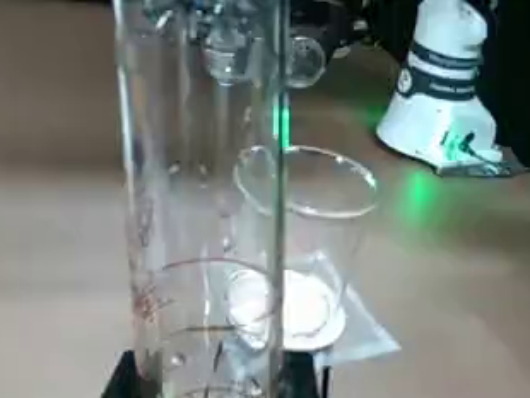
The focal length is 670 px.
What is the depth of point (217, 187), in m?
0.12
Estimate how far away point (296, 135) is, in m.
1.11
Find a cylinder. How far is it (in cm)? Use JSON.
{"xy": [200, 41], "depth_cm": 11.3}
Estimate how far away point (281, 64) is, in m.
0.12
